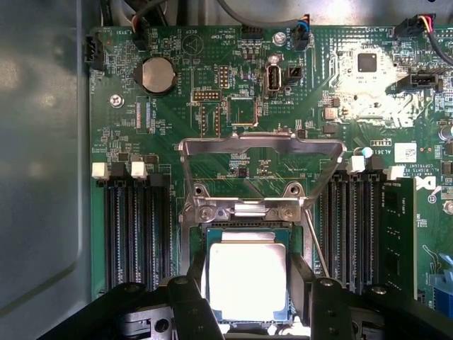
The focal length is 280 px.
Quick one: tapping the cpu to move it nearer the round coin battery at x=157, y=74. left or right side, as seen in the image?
right
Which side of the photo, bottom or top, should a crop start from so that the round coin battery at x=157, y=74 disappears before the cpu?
top
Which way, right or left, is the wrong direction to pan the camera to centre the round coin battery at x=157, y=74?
right
